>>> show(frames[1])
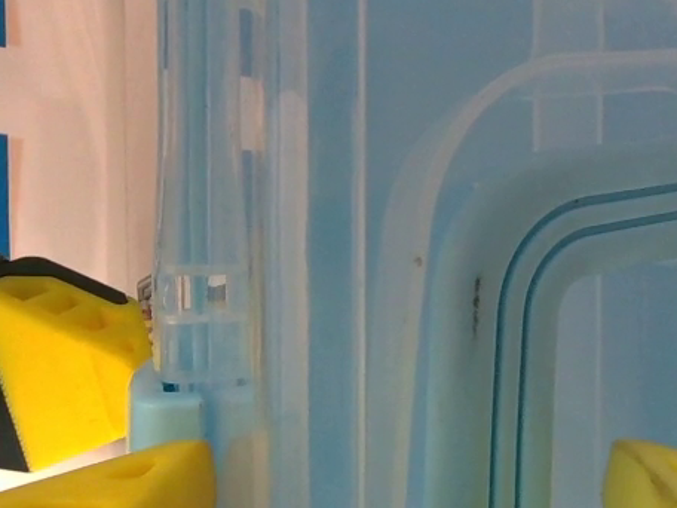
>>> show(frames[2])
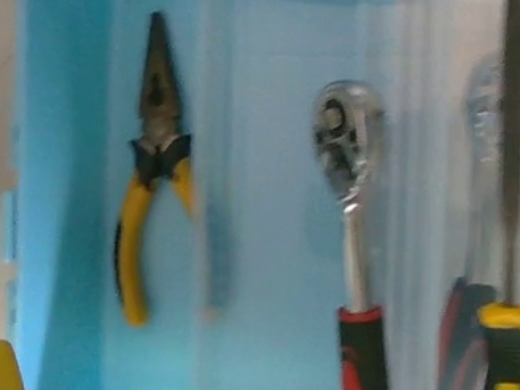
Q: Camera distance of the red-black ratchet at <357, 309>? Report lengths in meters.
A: about 0.229 meters
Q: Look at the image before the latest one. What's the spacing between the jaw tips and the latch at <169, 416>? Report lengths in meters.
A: about 0.041 meters
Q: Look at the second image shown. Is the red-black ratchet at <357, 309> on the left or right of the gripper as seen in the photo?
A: right
